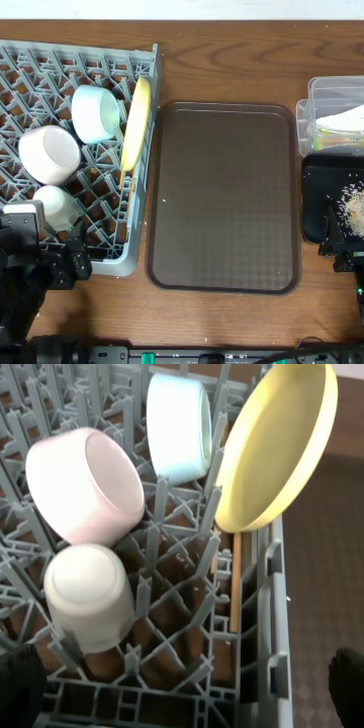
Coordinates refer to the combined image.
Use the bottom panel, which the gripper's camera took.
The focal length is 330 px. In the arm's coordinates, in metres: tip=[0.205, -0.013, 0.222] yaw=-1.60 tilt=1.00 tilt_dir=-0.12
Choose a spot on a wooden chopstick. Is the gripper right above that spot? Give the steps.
Wooden chopstick: at (235, 580)
Spot straight below the gripper: (147, 714)
Error right in the image ≈ 0.082 m
Error up in the image ≈ 0.126 m
Image right, in the arm's axes = (cos(yaw), sin(yaw)) = (cos(-1.60), sin(-1.60)) = (-0.029, -1.000)
Image up, in the arm's axes = (-sin(yaw), cos(yaw)) = (1.000, -0.029)
Move = error right · image right + error up · image up = 0.082 · (-0.029, -1.000) + 0.126 · (1.000, -0.029) = (0.124, -0.086) m
New position = tip + move = (0.205, -0.013) + (0.124, -0.086) = (0.329, -0.099) m
Length of the move = √(0.124² + (-0.086)²) = 0.151 m
Lined up (within 0.02 m)? 0.151 ≥ 0.02, so no
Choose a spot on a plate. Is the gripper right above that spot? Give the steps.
Plate: at (277, 449)
Spot straight below the gripper: (147, 714)
Error right in the image ≈ 0.113 m
Error up in the image ≈ 0.240 m
Image right, in the arm's axes = (cos(yaw), sin(yaw)) = (cos(-1.60), sin(-1.60)) = (-0.029, -1.000)
Image up, in the arm's axes = (-sin(yaw), cos(yaw)) = (1.000, -0.029)
Move = error right · image right + error up · image up = 0.113 · (-0.029, -1.000) + 0.240 · (1.000, -0.029) = (0.237, -0.120) m
New position = tip + move = (0.205, -0.013) + (0.237, -0.120) = (0.442, -0.133) m
Length of the move = √(0.237² + (-0.120)²) = 0.266 m
Lined up (within 0.02 m)? 0.266 ≥ 0.02, so no
